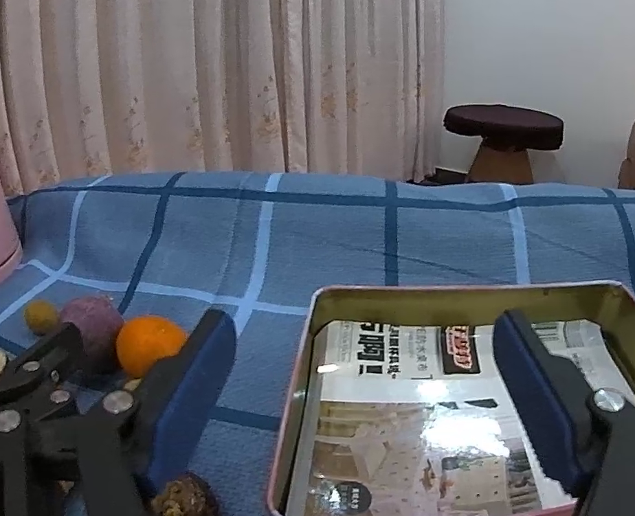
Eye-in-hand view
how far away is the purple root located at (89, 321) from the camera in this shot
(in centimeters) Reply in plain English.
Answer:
Looks like 22.9 centimetres.
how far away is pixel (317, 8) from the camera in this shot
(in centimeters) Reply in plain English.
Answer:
Looks like 143.9 centimetres.
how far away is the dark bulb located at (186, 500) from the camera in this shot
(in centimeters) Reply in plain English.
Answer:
Looks like 15.2 centimetres.
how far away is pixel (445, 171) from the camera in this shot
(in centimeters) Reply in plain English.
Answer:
Looks like 257.0 centimetres.
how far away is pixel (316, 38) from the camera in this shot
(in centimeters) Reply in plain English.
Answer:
Looks like 149.6 centimetres.
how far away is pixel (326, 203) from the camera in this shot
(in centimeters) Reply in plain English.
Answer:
Looks like 35.2 centimetres.
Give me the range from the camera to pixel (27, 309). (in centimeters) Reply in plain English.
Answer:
About 27.2 centimetres.
